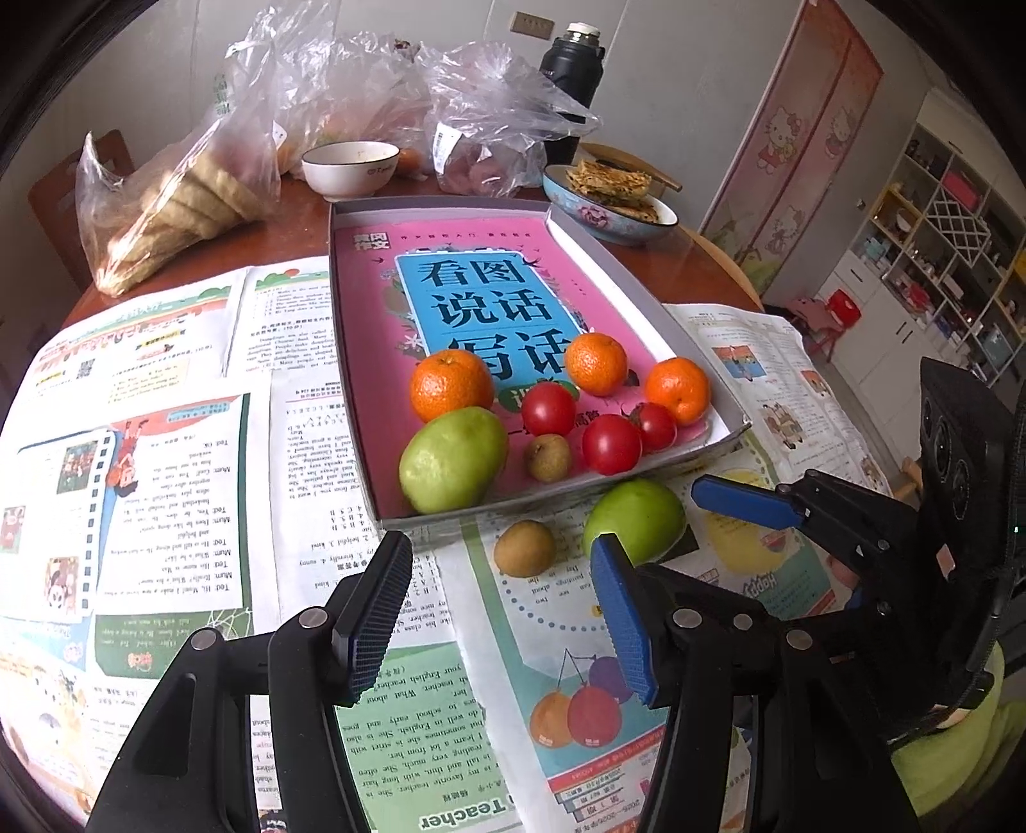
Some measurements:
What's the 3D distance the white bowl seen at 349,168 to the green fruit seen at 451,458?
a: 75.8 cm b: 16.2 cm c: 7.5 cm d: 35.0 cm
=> d
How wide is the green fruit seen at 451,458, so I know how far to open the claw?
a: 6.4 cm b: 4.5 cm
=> b
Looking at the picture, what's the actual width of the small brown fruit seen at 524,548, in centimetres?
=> 2.8 cm
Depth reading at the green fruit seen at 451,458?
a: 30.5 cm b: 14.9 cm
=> b
